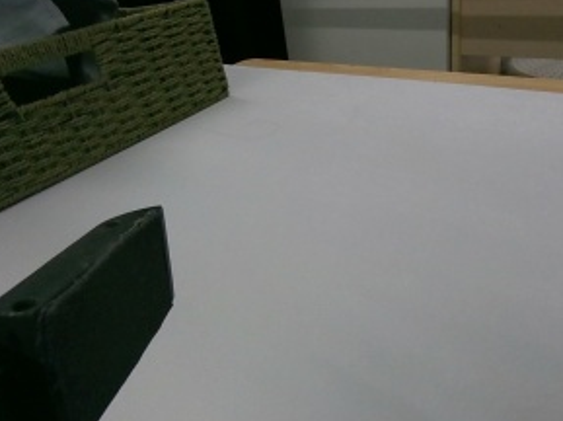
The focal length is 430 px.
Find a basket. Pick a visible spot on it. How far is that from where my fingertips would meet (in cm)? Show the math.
Where the fingertips would meet: pixel (369, 217), depth ≈ 11.2 cm
Basket: pixel (4, 149), depth ≈ 35.4 cm
Ahead = object depth - fingertip depth = 35.4 - 11.2 = 24.2 cm
Right of the fingertips ≈ -28.8 cm
Down from the fingertips ≈ -4.3 cm
Straight-line distance = sqrt(ahead^2 + right^2 + down^2) = sqrt(24.2^2 + (-28.8)^2 + (-4.3)^2) = 37.9 cm
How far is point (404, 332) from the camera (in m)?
0.20
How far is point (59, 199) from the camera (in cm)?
36.7
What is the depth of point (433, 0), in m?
1.48
